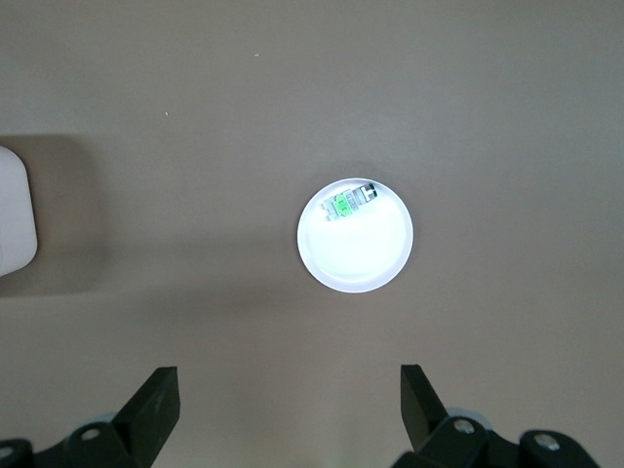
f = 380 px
1. Any idea how far the spot at (163, 155) is from the spot at (493, 19)? Answer in cm.
Around 55.5 cm
2. Give an estimate of the distance between the spot at (74, 277) and the spot at (226, 113). Answer in cm.
Around 36.9 cm
3. Give me the range from the camera to the spot at (226, 113). Answer in cm.
Around 58.8 cm
4. depth from camera for the spot at (306, 47)
Answer in cm.
Around 57.7 cm
5. the spot at (163, 155) further than 30 cm from cam
Return a boolean.
True
6. Say how far the spot at (347, 179) is from the spot at (329, 330). Answer in cm.
Around 25.3 cm
7. I want to know how far the spot at (493, 19) is from the camera. Answer in cm.
Around 57.5 cm
